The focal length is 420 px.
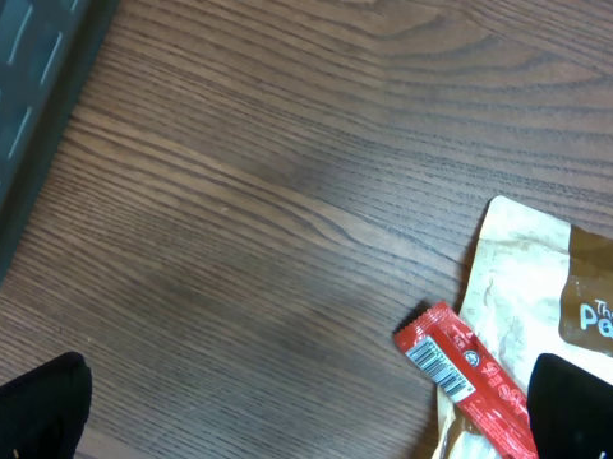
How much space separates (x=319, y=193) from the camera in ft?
0.74

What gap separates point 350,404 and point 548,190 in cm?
15.6

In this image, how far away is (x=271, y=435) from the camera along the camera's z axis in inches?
8.56

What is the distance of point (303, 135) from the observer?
0.745 feet

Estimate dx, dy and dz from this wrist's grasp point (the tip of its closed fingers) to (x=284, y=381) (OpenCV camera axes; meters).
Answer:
(-0.010, 0.047, 0.124)

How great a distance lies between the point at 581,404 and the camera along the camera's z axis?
0.07 metres

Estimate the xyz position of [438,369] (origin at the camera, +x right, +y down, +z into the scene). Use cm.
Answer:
(6.5, 6.9, 20.5)

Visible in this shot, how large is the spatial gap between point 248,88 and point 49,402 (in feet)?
0.62

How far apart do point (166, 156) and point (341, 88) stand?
0.339 ft

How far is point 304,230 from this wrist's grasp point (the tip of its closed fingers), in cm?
13.3

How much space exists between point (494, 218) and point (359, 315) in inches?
3.47

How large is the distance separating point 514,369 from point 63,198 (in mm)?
251

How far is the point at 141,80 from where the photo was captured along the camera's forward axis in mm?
231

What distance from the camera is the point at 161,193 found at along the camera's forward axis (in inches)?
8.93

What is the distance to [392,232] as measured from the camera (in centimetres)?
22.2

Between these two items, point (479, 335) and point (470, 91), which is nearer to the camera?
point (479, 335)

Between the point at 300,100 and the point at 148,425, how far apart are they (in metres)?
0.19

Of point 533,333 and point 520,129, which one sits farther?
point 520,129

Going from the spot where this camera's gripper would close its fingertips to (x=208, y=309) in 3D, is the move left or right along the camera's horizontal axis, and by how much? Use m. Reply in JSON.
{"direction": "left", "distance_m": 0.051}

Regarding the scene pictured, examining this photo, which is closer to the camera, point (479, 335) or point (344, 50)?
point (479, 335)

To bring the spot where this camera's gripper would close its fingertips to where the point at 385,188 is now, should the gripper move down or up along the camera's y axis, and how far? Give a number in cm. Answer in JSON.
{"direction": "up", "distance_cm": 5.6}

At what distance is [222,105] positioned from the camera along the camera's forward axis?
0.752ft

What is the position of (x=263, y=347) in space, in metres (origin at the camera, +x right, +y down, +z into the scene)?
(-0.023, 0.063, 0.220)

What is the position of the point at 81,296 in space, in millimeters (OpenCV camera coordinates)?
(-123, 37, 224)

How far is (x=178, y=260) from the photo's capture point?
224mm
